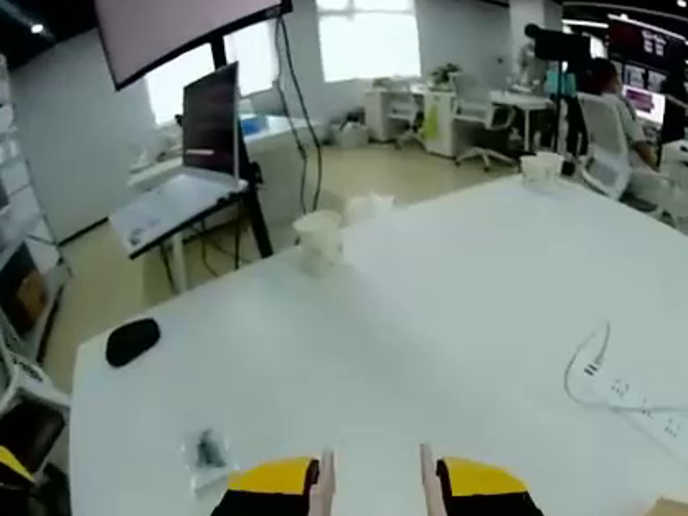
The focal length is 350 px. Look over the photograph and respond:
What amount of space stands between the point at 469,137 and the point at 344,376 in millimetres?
3856

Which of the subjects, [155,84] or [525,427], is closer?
[525,427]

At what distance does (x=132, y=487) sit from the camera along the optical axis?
262 mm

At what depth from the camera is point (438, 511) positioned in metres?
0.067

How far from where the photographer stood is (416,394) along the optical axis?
334 millimetres

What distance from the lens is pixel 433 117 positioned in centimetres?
371.2

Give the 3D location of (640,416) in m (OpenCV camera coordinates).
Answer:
(0.312, 0.160, 0.241)

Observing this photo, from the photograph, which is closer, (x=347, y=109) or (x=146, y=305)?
(x=146, y=305)

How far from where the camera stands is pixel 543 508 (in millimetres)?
200

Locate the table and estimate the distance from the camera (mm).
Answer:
(472, 320), 417 mm

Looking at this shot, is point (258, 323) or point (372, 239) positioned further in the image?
point (372, 239)

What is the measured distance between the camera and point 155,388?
384 mm

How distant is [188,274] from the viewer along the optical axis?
2215 mm

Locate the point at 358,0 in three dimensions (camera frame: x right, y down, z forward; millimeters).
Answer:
(103, -3864, 4190)

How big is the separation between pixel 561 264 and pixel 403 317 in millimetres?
292

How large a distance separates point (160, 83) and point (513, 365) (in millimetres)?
4494

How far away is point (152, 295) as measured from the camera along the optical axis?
206.9cm

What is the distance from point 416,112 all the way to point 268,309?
410.6cm
